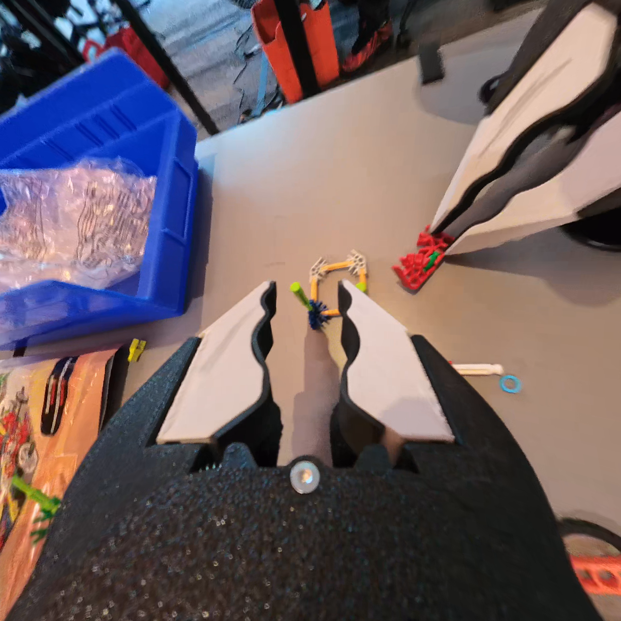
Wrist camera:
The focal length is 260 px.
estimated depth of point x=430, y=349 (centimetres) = 8.7
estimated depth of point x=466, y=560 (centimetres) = 4.1
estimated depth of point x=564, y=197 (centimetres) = 11.7
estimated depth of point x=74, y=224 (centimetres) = 25.0
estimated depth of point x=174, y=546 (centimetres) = 4.3
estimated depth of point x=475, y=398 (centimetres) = 7.1
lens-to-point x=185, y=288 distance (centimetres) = 25.1
